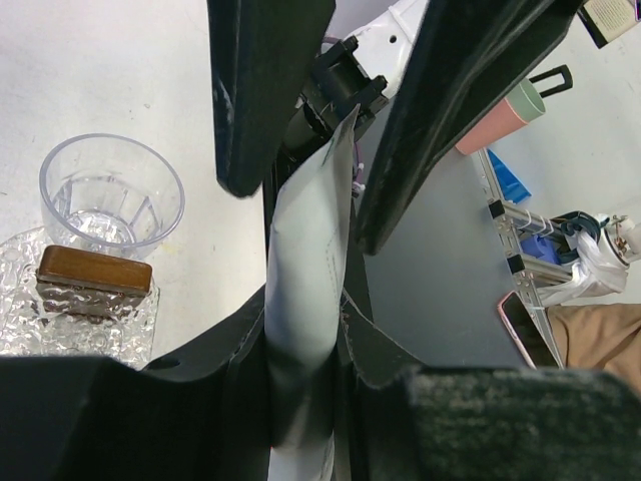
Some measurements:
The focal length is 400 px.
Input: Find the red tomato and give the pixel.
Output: No red tomato in this image.
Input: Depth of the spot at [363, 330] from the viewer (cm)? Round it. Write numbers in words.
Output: Ten centimetres.
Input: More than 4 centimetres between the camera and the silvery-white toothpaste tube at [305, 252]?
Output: Yes.
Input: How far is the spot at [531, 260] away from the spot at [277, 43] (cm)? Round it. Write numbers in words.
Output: Seventy-eight centimetres.
